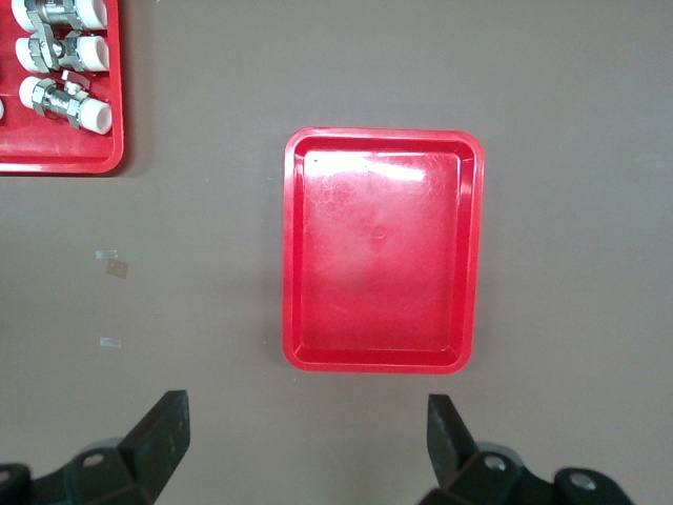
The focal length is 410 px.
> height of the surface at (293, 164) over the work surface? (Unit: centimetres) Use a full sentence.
Measured up from the work surface, the surface at (293, 164) is at 3.5 centimeters.
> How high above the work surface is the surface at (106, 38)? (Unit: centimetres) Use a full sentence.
The surface at (106, 38) is 2.0 centimeters above the work surface.
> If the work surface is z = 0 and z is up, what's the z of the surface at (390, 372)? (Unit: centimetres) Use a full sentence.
Relative to the work surface, the height of the surface at (390, 372) is 2.8 centimeters.
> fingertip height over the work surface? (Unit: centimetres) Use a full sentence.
The fingertips are 41.9 centimeters off the work surface.
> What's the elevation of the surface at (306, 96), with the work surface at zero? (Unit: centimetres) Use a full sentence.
Measured up from the work surface, the surface at (306, 96) is at 0.0 centimeters.
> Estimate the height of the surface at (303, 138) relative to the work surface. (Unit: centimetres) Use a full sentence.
Measured up from the work surface, the surface at (303, 138) is at 3.8 centimeters.
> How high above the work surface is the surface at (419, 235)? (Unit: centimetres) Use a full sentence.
Relative to the work surface, the height of the surface at (419, 235) is 0.0 centimeters.
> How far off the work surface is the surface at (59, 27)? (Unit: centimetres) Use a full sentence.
The surface at (59, 27) is 3.3 centimeters above the work surface.
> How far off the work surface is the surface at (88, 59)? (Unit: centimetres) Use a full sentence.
Measured up from the work surface, the surface at (88, 59) is at 4.6 centimeters.
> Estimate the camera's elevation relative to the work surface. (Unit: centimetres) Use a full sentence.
The lens's height over the work surface is 57.5 centimeters.
